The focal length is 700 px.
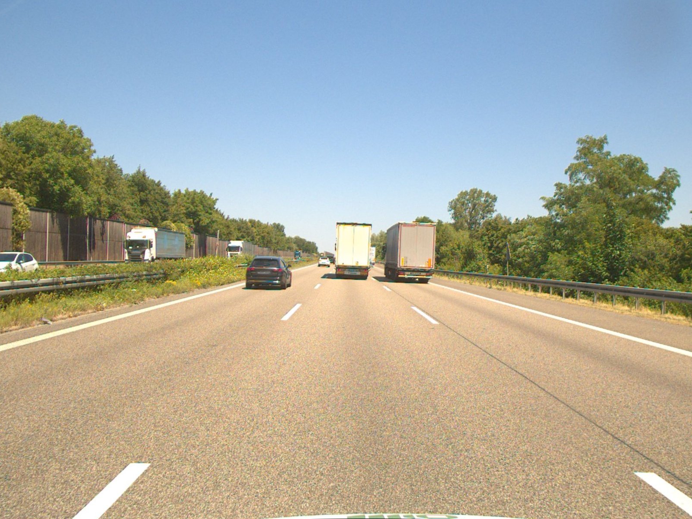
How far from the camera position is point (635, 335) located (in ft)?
48.6

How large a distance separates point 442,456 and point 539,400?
2.62 meters

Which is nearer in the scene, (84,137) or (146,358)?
(146,358)

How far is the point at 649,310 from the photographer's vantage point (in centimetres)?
2306

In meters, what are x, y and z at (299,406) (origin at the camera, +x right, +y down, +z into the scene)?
(-0.48, 1.44, 7.19)

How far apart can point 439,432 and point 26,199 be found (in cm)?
6739

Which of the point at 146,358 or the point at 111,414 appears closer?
the point at 111,414

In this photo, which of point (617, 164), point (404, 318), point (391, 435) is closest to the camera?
point (391, 435)

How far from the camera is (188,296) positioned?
2652 centimetres

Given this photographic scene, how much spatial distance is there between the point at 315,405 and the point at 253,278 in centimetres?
2323

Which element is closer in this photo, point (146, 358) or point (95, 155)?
point (146, 358)

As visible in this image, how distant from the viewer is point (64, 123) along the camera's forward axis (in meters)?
73.3

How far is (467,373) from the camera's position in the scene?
951cm

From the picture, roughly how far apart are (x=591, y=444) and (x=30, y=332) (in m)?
11.5

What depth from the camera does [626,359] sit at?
10988 mm

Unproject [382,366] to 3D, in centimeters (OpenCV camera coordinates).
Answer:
(52, 146, 1003)

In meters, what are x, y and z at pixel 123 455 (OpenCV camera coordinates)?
(-1.72, 1.44, 5.44)

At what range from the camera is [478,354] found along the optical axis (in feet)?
37.1

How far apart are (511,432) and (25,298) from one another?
1537 cm

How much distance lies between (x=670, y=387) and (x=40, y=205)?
6817 cm

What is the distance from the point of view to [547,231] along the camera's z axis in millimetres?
49126

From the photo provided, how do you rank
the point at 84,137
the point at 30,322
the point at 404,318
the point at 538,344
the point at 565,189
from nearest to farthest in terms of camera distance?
1. the point at 538,344
2. the point at 30,322
3. the point at 404,318
4. the point at 565,189
5. the point at 84,137

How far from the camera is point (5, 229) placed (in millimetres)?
57228
